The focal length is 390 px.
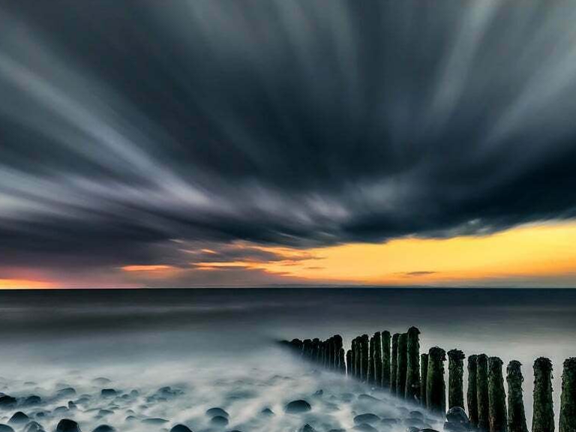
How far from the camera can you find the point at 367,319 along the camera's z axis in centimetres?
3585

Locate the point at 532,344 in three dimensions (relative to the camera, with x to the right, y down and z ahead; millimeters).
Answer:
(13890, 7504, 23092)

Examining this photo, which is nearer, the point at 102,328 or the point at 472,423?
the point at 472,423

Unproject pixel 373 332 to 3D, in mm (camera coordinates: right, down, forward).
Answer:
(5603, 7947, 26293)

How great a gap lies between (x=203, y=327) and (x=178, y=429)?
23.1 meters

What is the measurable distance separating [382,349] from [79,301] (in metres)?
74.7

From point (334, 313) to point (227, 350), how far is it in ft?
84.8

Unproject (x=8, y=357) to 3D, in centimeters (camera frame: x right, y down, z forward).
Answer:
(-1239, 634, 1626)

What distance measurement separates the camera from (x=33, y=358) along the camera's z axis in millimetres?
15970

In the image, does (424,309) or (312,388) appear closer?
(312,388)

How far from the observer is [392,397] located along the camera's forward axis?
28.0 feet

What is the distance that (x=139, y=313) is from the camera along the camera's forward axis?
41701 millimetres

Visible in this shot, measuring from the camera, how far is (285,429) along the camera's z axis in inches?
260

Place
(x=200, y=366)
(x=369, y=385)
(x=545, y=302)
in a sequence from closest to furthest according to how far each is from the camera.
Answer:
1. (x=369, y=385)
2. (x=200, y=366)
3. (x=545, y=302)

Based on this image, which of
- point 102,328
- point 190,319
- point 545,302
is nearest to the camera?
point 102,328

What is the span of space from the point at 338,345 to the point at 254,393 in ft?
11.7

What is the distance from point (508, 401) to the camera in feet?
19.3

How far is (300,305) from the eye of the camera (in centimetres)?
5542

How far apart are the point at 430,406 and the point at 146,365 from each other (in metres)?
10.7

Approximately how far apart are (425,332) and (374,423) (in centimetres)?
2085

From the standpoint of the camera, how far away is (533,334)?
2742 cm

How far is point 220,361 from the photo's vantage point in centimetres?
1481

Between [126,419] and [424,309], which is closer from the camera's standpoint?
[126,419]
